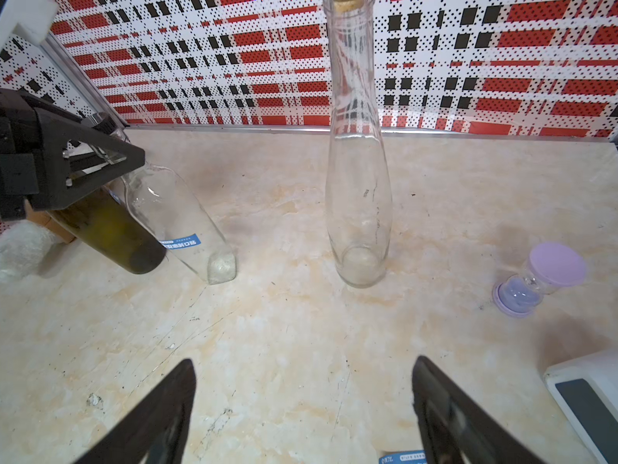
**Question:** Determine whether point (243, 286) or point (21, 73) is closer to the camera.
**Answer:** point (243, 286)

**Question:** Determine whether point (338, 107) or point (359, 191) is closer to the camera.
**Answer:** point (338, 107)

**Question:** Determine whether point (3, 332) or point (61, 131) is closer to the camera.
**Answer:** point (61, 131)

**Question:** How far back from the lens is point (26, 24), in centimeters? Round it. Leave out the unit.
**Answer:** 16

